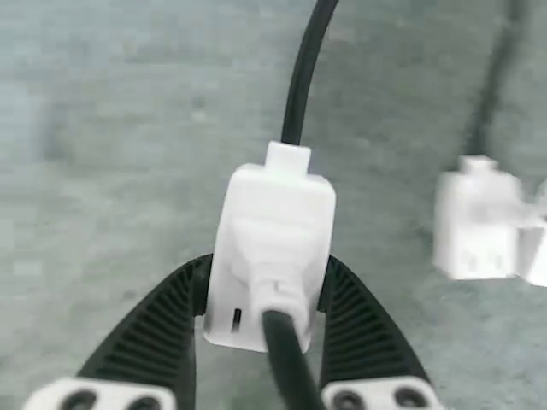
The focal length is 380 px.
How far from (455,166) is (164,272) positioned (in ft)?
0.523

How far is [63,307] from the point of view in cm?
21.2

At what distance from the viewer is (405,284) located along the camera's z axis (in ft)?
0.682

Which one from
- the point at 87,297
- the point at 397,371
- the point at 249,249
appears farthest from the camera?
the point at 87,297

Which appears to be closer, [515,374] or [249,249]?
[249,249]

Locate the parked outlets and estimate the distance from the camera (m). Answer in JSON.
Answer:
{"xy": [474, 219], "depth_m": 0.181}

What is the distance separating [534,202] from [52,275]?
0.254 meters

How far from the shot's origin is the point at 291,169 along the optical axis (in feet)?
0.398

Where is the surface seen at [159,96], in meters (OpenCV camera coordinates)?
(-0.058, -0.052, 0.184)

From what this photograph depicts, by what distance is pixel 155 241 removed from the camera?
0.202m

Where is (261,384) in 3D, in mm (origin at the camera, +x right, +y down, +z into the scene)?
(-12, 104, 224)

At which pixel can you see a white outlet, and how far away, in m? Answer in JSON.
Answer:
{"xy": [273, 231], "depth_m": 0.117}

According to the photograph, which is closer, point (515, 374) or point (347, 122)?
point (347, 122)

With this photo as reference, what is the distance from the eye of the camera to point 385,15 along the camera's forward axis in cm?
17.5

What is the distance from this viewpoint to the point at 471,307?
0.211m

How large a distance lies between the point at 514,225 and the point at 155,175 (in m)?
0.173

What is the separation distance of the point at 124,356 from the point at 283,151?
7.2cm

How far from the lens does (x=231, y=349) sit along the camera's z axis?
0.712ft

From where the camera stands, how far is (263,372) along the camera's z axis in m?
0.221
